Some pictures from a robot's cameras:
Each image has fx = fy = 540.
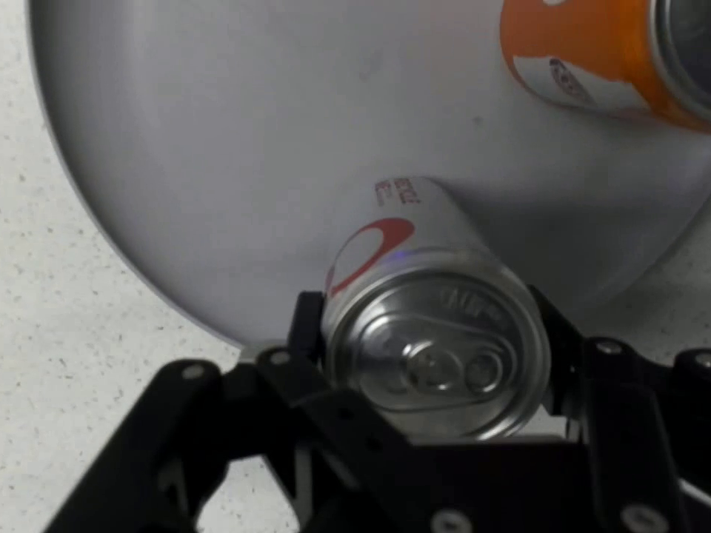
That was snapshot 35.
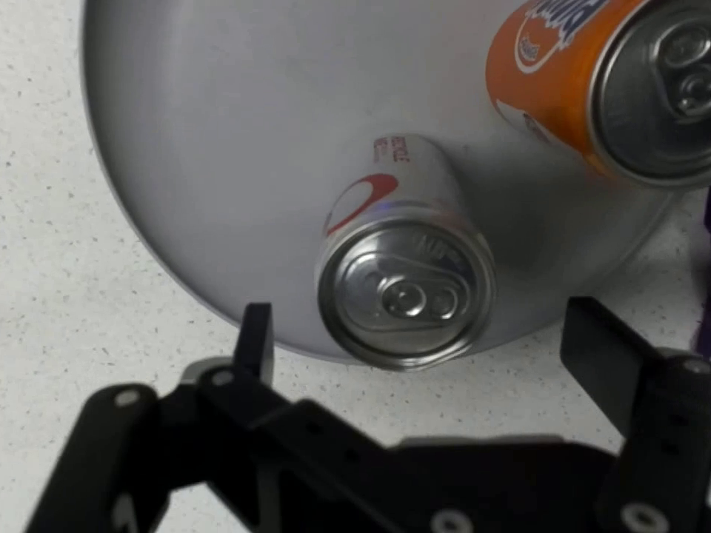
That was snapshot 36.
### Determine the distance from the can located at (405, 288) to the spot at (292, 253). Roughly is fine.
13 cm

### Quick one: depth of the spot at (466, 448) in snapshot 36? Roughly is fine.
9 cm

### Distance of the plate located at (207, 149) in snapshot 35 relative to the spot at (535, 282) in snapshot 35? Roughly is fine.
15 cm

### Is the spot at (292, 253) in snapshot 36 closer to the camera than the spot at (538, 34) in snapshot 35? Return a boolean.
False

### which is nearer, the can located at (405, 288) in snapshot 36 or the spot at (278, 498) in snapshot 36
The spot at (278, 498) in snapshot 36

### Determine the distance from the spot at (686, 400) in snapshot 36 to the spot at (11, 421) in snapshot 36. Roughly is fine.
36 cm

